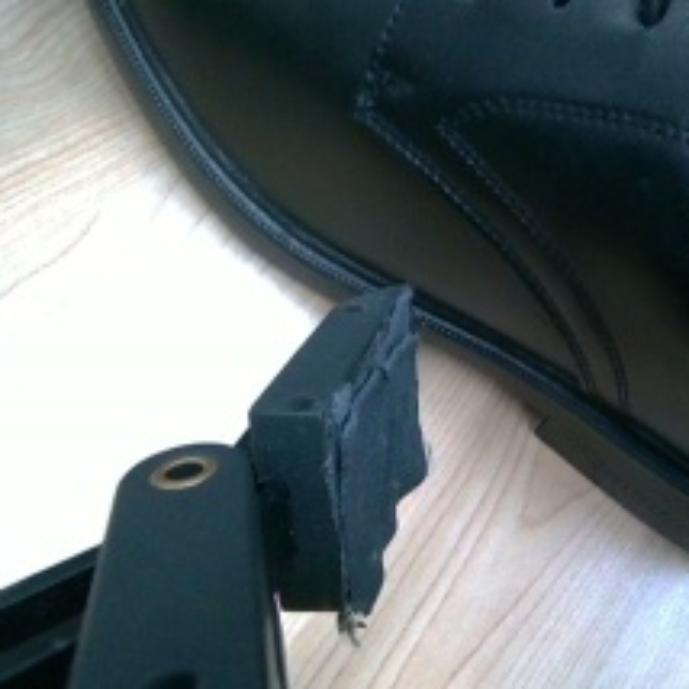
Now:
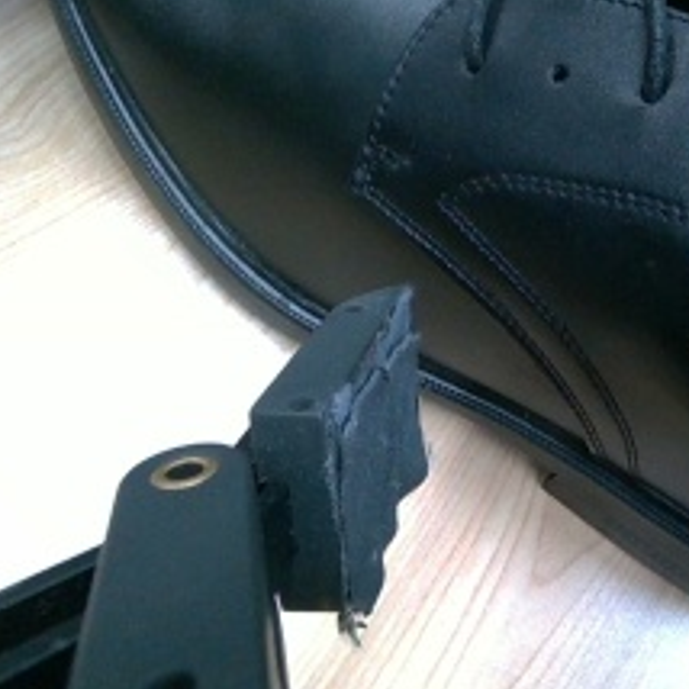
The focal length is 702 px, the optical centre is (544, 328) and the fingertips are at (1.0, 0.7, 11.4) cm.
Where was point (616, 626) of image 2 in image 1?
[603, 570]
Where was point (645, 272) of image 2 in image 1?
[638, 191]
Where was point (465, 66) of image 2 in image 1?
out of view
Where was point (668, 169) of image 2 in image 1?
[663, 89]
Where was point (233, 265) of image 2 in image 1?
[236, 199]
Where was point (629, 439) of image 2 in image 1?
[620, 371]
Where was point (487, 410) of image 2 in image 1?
[482, 349]
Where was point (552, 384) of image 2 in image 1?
[545, 314]
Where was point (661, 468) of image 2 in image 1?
[651, 404]
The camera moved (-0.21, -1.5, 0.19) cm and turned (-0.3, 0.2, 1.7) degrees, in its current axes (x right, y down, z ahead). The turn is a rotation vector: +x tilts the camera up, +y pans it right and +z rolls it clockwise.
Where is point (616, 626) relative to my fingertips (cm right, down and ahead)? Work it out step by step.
Same point in image 1: (603, 570)
Lens distortion: small
Corrected for the turn = (603, 570) rotated by (0.3, -0.2, -1.7) degrees = (608, 564)
Parallax in y = 564 - 626 = -62 px
Pixels from centre = 564 - 328 = 236 px
Depth = (focal length * move down - pixels from centre * move ahead) / parallax = (702 * (-1.5) - 236 * 0.19) / (-62) = (-1053 - 44.84) / (-62) = -1097.84 / (-62) = 17.7 cm
Right of the camera = (x - centre x) * depth / focal length = (616 - 544) * 17.7 / 702 = 1.8 cm
Down from the camera = (y - centre y) * depth / focal length = (626 - 328) * 17.7 / 702 = 7.5 cm
Offset = (right, down, depth) - fingertips = (1.8, 7.5, 17.7) - (1.0, 0.7, 11.4) = (0.8, 6.8, 6.3) cm
Is that point where the fingertips would close? no
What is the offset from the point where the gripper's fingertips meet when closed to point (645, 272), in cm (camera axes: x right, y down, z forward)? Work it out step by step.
Same point in image 1: (638, 191)
Lens distortion: small
Corrected for the turn = (638, 191) rotated by (0.3, -0.2, -1.7) degrees = (631, 185)
Parallax in y = 185 - 272 = -87 px
Pixels from centre = 185 - 328 = -143 px
Depth = (focal length * move down - pixels from centre * move ahead) / parallax = (702 * (-1.5) - (-143) * 0.19) / (-87) = (-1053 - (-27.17)) / (-87) = -1025.83 / (-87) = 11.8 cm
Right of the camera = (x - centre x) * depth / focal length = (645 - 544) * 11.8 / 702 = 1.7 cm
Down from the camera = (y - centre y) * depth / focal length = (272 - 328) * 11.8 / 702 = -0.9 cm
Offset = (right, down, depth) - fingertips = (1.7, -0.9, 11.8) - (1.0, 0.7, 11.4) = (0.7, -1.6, 0.4) cm
Is that point where the fingertips would close? maybe
